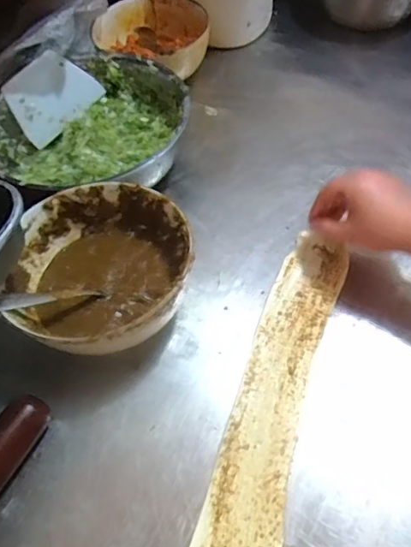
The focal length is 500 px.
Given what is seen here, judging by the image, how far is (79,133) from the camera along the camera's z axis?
62.2 centimetres

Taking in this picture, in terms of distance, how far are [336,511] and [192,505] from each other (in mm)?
117

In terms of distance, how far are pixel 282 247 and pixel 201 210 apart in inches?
4.29

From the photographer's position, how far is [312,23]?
0.813 m

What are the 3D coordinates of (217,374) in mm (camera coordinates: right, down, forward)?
(13, 96, 472)

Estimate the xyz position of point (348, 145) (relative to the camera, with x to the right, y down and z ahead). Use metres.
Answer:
(0.184, -0.164, 0.629)

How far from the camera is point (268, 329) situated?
0.488 m

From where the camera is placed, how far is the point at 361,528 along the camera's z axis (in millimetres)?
377

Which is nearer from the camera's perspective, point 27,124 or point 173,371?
point 173,371

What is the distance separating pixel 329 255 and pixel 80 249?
0.261 metres

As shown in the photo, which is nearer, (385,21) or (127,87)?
(127,87)

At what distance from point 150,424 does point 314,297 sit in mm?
202

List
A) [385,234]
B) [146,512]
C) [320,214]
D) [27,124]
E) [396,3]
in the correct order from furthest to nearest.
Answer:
[396,3], [27,124], [320,214], [385,234], [146,512]

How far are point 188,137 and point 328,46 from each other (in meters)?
0.293

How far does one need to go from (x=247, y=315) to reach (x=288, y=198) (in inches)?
6.61

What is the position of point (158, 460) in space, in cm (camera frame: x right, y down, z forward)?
(-3.9, 16.1, 43.0)

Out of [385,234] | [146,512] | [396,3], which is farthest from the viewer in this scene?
[396,3]

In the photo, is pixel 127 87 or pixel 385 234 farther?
pixel 127 87

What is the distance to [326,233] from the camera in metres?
0.482

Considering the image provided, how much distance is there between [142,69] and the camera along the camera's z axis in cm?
66.7

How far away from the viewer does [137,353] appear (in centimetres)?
49.4

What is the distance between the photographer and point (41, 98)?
0.654 metres

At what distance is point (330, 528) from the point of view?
380mm
